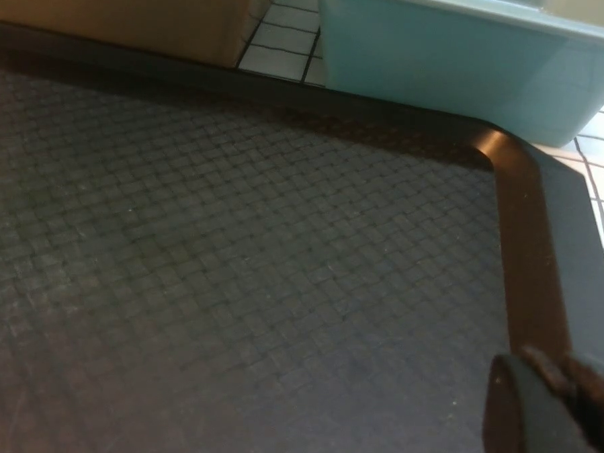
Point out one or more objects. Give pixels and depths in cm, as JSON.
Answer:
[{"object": "blue tub", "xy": [455, 72], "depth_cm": 35.2}]

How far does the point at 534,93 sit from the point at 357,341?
7.51 inches

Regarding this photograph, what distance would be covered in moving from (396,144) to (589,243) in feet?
0.403

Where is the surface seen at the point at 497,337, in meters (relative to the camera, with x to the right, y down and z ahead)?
(0.085, 0.048, 0.265)

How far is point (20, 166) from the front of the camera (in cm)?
31.0

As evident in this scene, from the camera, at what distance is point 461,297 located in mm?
280

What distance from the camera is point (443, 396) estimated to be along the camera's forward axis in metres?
0.241

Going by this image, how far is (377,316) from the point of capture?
0.876 feet

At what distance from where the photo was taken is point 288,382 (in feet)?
0.784

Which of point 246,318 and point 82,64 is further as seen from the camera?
point 82,64

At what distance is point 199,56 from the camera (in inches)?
15.17

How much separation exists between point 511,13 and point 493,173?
0.089 metres

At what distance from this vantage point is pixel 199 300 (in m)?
0.263

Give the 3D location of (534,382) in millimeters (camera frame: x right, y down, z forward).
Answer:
(40, 27, 103)

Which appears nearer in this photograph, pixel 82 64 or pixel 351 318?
pixel 351 318

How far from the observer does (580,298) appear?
0.256 m

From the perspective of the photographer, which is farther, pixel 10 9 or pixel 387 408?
pixel 10 9

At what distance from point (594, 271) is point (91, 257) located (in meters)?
0.225
